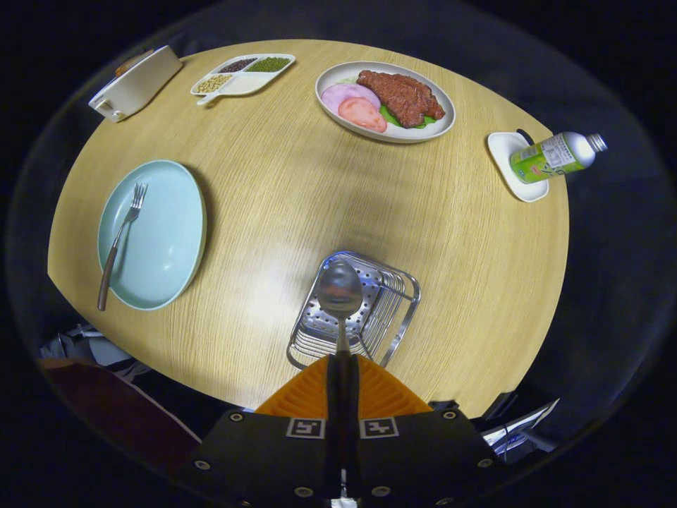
distance camera the spot at <283, 417>
A. 0.12 m
B. 0.06 m
C. 0.21 m

B. 0.06 m

Camera distance of the plate at pixel <169, 240>?
A. 0.47 m
B. 0.23 m
C. 0.33 m

B. 0.23 m

Compute the norm of the vector from the spot at <327, 381> to the plate at pixel <169, 240>.
A. 0.26 m
B. 0.15 m

A. 0.26 m

How far do you reckon the spot at <345, 96> is from the spot at <194, 140>?
A. 0.84 m
B. 0.43 m
C. 0.22 m
D. 1.65 m

C. 0.22 m

How far does the spot at <345, 96> lie from the point of view of this shot?
A. 0.24 m
B. 0.35 m
C. 0.50 m
D. 0.72 m

A. 0.24 m

